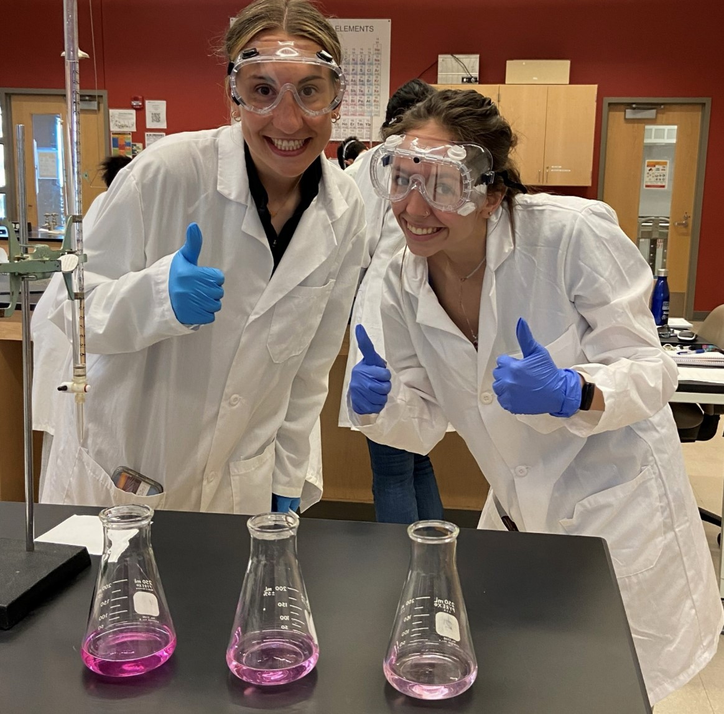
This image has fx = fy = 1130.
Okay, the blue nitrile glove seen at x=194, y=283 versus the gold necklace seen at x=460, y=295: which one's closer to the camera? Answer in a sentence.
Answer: Comparing the blue nitrile glove seen at x=194, y=283 and the gold necklace seen at x=460, y=295, the smaller distance from the camera belongs to the blue nitrile glove.
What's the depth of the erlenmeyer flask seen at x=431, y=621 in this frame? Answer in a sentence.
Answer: Relative to the camera, the erlenmeyer flask seen at x=431, y=621 sits at a depth of 3.1 feet.
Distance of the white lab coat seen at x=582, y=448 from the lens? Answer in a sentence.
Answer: The distance from the camera to the white lab coat seen at x=582, y=448 is 4.5 feet.
